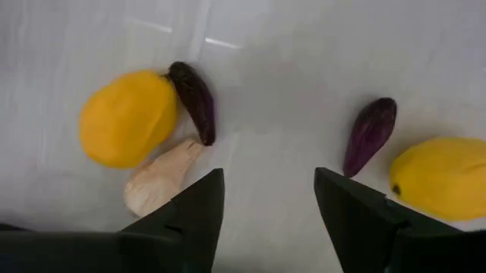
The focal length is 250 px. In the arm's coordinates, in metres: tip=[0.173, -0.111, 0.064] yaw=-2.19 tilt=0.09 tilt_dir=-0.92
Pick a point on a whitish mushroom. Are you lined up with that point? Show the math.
Whitish mushroom: at (160, 178)
Spot straight below the gripper: (256, 138)
Offset right in the image ≈ -0.063 m
Offset up in the image ≈ -0.018 m
Image right, in the arm's axes = (cos(yaw), sin(yaw)) = (cos(-2.19), sin(-2.19)) = (-0.580, -0.814)
Image up, in the arm's axes = (-sin(yaw), cos(yaw)) = (0.814, -0.580)
Move = offset right · image right + offset up · image up = -0.063 · (-0.580, -0.814) + (-0.018) · (0.814, -0.580) = (0.022, 0.062) m
Goal = tip + move = (0.173, -0.111) + (0.022, 0.062) = (0.195, -0.049) m
Distance to move = √(0.022² + 0.062²) = 0.066 m
Lined up (within 0.02 m)? 0.066 ≥ 0.02, so no
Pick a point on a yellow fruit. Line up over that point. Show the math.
Yellow fruit: at (125, 117)
Spot straight below the gripper: (256, 138)
Offset right in the image ≈ -0.075 m
Offset up in the image ≈ 0.024 m
Image right, in the arm's axes = (cos(yaw), sin(yaw)) = (cos(-2.19), sin(-2.19)) = (-0.580, -0.814)
Image up, in the arm's axes = (-sin(yaw), cos(yaw)) = (0.814, -0.580)
Move = offset right · image right + offset up · image up = -0.075 · (-0.580, -0.814) + 0.024 · (0.814, -0.580) = (0.063, 0.047) m
Goal = tip + move = (0.173, -0.111) + (0.063, 0.047) = (0.236, -0.064) m
Distance to move = √(0.063² + 0.047²) = 0.079 m
Lined up to begin with (within 0.02 m)? 0.079 ≥ 0.02, so no
